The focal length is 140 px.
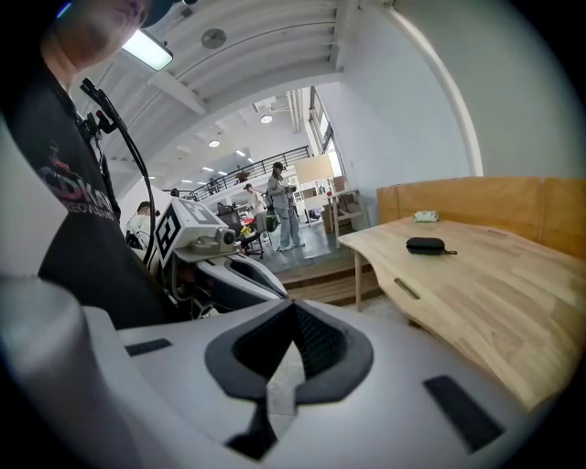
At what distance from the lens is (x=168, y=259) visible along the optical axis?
0.409 ft

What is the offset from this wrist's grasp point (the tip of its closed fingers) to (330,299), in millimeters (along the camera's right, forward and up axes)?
(392, 1161, -618)

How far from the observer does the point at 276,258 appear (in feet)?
7.768

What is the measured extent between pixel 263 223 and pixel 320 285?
189.9cm

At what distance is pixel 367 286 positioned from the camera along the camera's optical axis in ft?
4.066

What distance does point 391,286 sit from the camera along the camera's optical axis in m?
0.366

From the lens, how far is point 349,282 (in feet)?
4.629

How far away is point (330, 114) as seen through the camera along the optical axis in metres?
2.303

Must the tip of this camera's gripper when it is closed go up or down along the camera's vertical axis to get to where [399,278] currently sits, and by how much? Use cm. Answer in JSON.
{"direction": "down", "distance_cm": 10.6}

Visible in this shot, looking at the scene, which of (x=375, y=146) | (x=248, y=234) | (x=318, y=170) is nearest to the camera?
(x=375, y=146)

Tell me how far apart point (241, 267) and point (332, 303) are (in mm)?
1322

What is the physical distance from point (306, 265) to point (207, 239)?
71.57 inches

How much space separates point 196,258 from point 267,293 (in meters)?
0.087

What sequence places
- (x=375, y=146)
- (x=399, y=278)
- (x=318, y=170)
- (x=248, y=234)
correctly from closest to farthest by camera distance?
(x=399, y=278) < (x=375, y=146) < (x=248, y=234) < (x=318, y=170)

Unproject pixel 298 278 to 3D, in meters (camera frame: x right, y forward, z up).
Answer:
(0.070, 1.639, -0.568)

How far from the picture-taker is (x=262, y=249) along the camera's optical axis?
2819 millimetres

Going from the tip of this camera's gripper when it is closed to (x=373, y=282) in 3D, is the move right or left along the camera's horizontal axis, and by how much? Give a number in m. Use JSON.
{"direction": "right", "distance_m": 0.838}

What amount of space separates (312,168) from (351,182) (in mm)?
1397

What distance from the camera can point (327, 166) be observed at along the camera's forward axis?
3482 mm

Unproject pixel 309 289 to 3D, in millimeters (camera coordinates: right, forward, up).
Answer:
(194, 1527, -666)

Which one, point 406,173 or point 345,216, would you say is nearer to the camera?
point 406,173

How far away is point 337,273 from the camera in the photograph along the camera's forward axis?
1514 millimetres

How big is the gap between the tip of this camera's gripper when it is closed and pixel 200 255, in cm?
10.8

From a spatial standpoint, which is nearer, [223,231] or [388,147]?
[223,231]

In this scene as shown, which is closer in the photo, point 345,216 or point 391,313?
point 391,313

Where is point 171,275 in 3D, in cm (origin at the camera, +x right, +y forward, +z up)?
(-13.8, 12.4, -5.0)

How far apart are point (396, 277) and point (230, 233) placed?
1.687 ft
